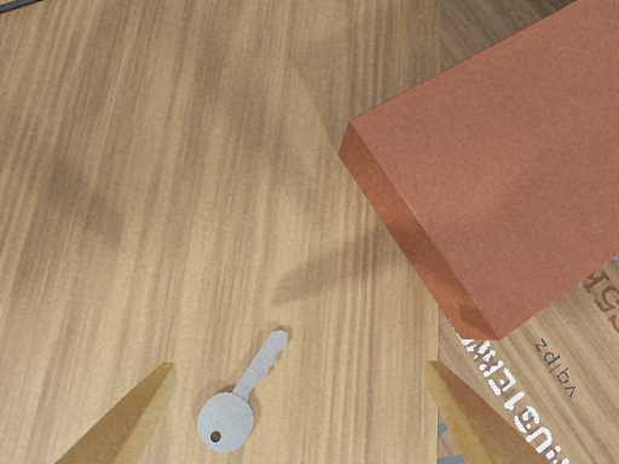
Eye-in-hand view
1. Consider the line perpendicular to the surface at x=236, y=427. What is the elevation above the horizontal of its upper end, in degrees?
Approx. 90°
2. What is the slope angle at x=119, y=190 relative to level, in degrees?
Approx. 0°
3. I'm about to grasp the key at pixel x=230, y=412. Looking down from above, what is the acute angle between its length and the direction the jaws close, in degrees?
Approx. 56°
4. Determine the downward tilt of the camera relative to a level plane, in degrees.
Approx. 75°
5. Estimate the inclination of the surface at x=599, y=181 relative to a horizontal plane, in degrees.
Approx. 0°
